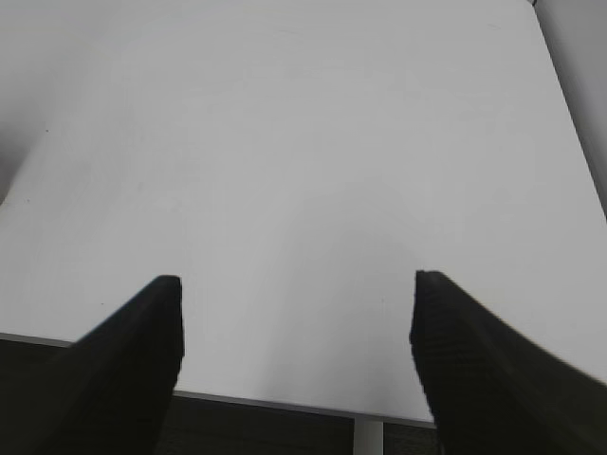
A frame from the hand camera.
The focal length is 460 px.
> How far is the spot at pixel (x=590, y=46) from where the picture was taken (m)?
approximately 0.585 m
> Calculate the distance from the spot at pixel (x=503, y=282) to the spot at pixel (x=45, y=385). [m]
approximately 0.394 m
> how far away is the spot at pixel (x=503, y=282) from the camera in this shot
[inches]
approximately 15.9 in
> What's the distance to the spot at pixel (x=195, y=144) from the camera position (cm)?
approximately 47.5 cm
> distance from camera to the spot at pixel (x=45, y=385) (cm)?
approximately 7.2 cm
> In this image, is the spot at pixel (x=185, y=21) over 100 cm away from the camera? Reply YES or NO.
NO
